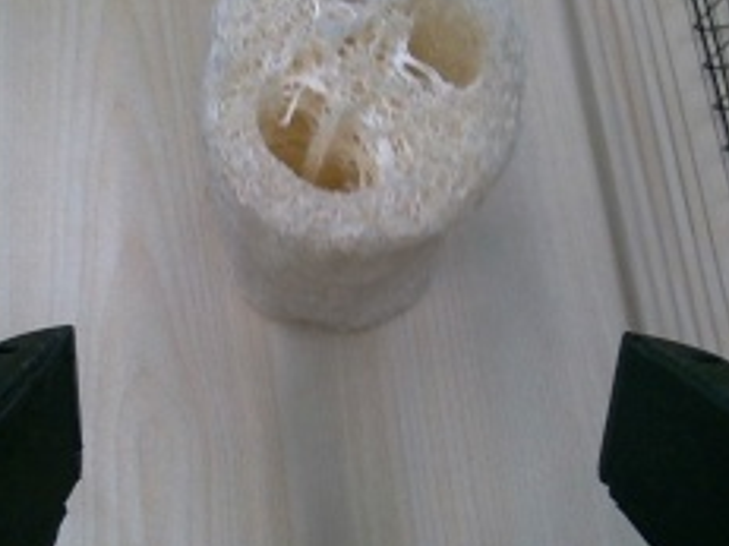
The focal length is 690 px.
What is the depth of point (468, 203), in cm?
12.4
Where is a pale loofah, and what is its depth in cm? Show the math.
Location: (364, 71)
Edges: (206, 130), (515, 130)
Span in the image = 515 - 206 = 309 px
Actual span ≈ 5.6 cm
Depth = focal length · actual span / span in the image = 690 · 5.6 / 309 = 12.5 cm
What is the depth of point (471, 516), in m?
0.184
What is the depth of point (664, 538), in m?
0.085
